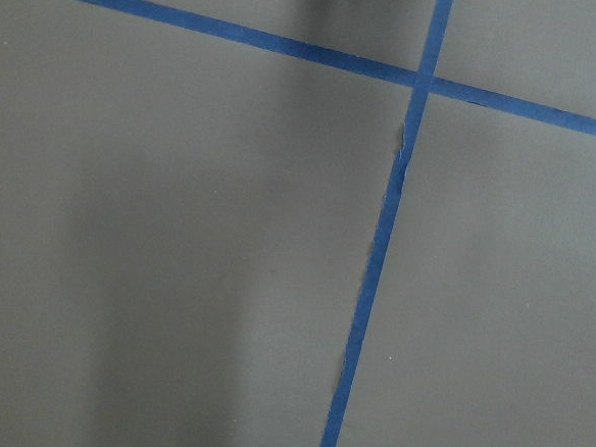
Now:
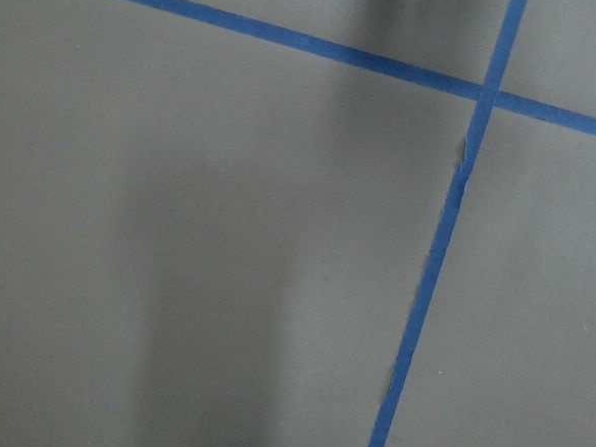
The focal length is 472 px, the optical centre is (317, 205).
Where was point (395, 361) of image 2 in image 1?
[346, 350]
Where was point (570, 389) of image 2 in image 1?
[517, 366]
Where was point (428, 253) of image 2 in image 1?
[372, 240]
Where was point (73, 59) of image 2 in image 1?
[0, 57]
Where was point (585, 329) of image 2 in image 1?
[527, 306]
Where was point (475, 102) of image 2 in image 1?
[411, 89]
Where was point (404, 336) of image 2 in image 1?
[353, 324]
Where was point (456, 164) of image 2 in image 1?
[396, 151]
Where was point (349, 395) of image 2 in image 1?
[302, 386]
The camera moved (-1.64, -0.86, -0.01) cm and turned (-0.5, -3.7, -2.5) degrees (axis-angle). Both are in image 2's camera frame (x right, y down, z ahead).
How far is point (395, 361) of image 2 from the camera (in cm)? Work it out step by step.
In image 1: (346, 350)
Lens distortion: small
With the camera's turn undone = (346, 350) rotated by (0.5, 3.7, 2.5) degrees = (370, 348)
Parallax in x = 370 - 395 = -25 px
Pixels from centre = 370 - 317 = 53 px
Depth = (focal length * move right - pixels from centre * move ahead) / parallax = (472 * (-1.64) - 53 * (-0.01)) / (-25) = (-774.08 - (-0.53)) / (-25) = -773.55 / (-25) = 30.9 cm
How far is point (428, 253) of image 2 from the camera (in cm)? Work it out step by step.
In image 1: (372, 240)
Lens distortion: small
With the camera's turn undone = (372, 240) rotated by (0.5, 3.7, 2.5) degrees = (402, 239)
Parallax in x = 402 - 428 = -26 px
Pixels from centre = 402 - 317 = 85 px
Depth = (focal length * move right - pixels from centre * move ahead) / parallax = (472 * (-1.64) - 85 * (-0.01)) / (-26) = (-774.08 - (-0.85)) / (-26) = -773.23 / (-26) = 29.7 cm
